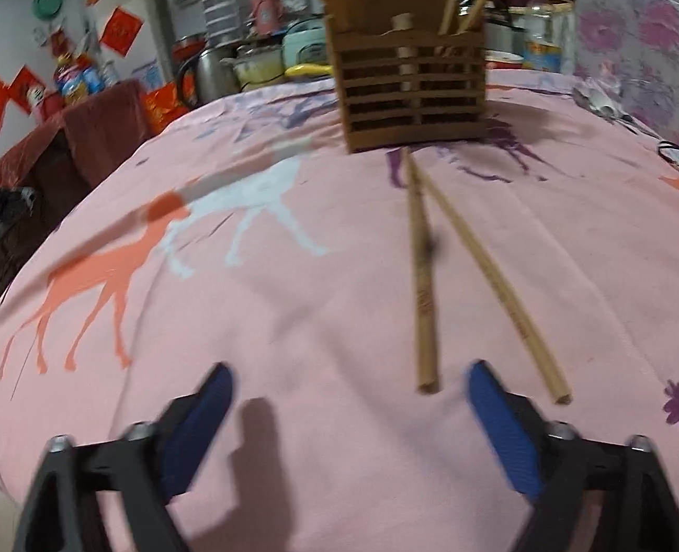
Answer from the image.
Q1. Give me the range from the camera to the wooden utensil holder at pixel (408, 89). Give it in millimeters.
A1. 252 mm

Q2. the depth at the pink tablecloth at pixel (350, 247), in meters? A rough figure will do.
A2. 0.18 m

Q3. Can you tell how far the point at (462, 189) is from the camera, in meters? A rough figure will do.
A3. 0.22 m

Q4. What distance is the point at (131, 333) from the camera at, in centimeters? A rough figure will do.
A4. 16 cm

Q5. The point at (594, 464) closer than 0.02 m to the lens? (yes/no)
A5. No

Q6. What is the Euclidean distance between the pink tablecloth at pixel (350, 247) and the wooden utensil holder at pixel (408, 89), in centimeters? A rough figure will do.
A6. 18 cm

